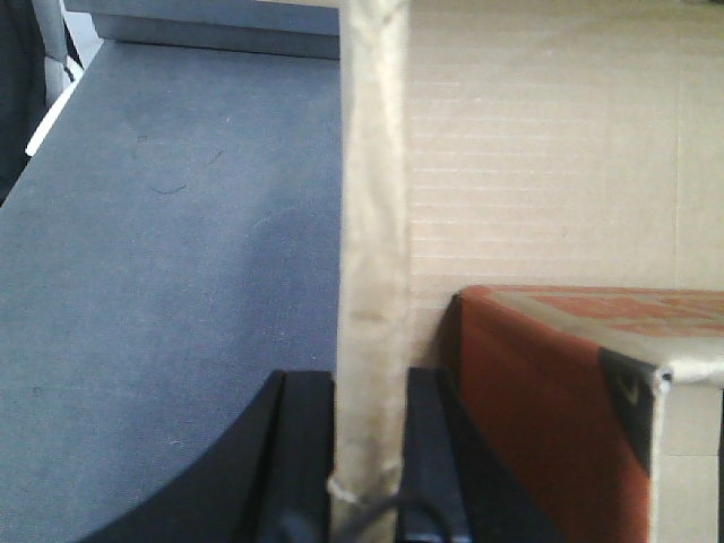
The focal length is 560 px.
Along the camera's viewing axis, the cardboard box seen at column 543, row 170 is 26.1 cm out.
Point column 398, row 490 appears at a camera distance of 7.9 cm.
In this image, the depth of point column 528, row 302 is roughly 18.3 cm.
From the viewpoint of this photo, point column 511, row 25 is 25.2 cm away.
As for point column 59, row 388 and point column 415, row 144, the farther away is point column 59, row 388.
